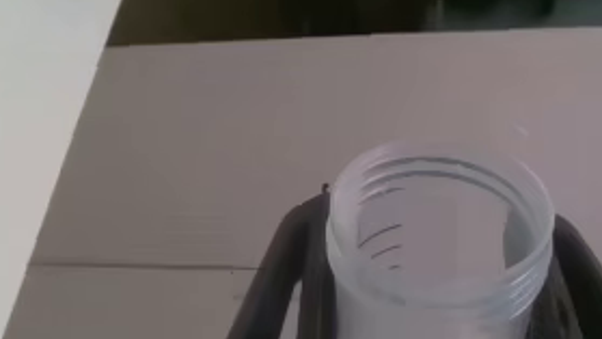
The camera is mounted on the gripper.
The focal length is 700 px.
**Question:** Guess how far the point at (167, 22) is from the lens. Answer in a sentence.
**Answer:** Seen from the camera, the point at (167, 22) lies at a depth of 7.6 ft.

**Question:** depth of the point at (137, 156)
Answer in a sentence.
**Answer:** The depth at the point at (137, 156) is 4.2 ft.

**Question:** For this image, determine the depth of the point at (240, 186). Answer in a sentence.
**Answer:** The distance from the camera to the point at (240, 186) is 4.0 ft.

**Question:** Which of these is closer to the viewer: the point at (160, 180) or the point at (473, 294)? Answer in a sentence.
**Answer:** In the comparison between the point at (160, 180) and the point at (473, 294), the closer to the camera is the point at (473, 294).

**Question:** Distance between the point at (473, 294) and the point at (270, 20) please
Answer in a sentence.
**Answer:** The point at (473, 294) and the point at (270, 20) sit about 10.6 ft from each other.

**Question:** What's the distance from my viewpoint to the point at (270, 20)? Answer in a sentence.
**Answer:** The camera is separated from the point at (270, 20) by 10.7 ft.

